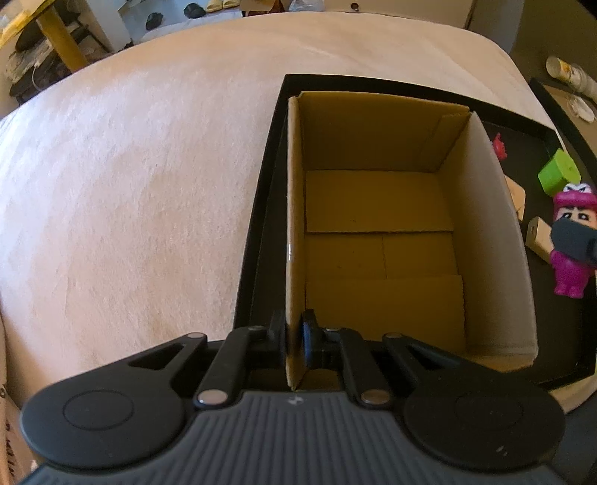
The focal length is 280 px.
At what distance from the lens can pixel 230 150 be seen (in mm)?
278

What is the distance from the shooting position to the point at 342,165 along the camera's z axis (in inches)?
9.26

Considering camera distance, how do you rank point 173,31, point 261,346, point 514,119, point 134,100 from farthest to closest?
1. point 173,31
2. point 134,100
3. point 514,119
4. point 261,346

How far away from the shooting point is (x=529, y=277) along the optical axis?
0.126 meters

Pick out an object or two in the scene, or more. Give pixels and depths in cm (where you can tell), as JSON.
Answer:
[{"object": "open cardboard box", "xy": [377, 224], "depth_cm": 22.4}, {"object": "pale cover", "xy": [131, 179], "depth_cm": 27.9}, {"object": "magenta dinosaur-suit figurine", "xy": [570, 275]}]

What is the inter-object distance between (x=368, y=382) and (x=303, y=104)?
0.595ft

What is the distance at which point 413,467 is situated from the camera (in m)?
0.036

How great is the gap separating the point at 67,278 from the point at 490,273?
1.368 ft

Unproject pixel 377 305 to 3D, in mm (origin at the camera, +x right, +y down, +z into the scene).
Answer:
(62, 42, 202)

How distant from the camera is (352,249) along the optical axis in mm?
220

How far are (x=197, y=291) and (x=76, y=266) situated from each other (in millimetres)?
169

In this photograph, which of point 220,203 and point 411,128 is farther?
point 220,203

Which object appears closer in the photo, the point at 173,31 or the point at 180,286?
the point at 180,286

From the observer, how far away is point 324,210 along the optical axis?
0.751ft

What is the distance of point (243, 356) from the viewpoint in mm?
80

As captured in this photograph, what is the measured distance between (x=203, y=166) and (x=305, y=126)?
129 mm

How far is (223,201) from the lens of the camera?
257 mm

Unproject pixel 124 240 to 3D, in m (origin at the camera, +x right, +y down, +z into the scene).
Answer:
(-0.177, -0.010, 0.251)
